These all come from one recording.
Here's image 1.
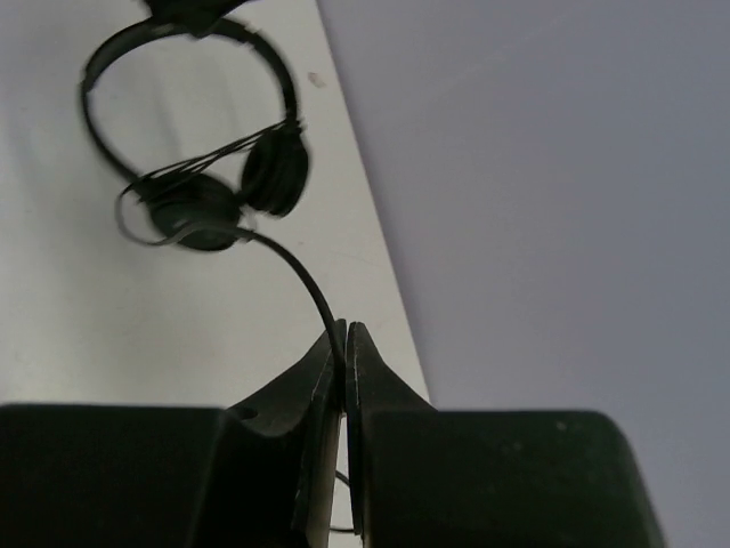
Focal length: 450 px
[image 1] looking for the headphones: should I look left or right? left
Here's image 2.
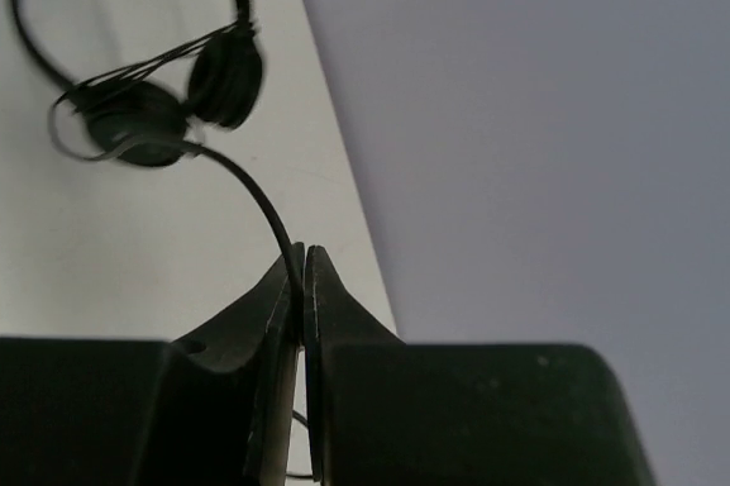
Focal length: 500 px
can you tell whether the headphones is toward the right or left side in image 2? left
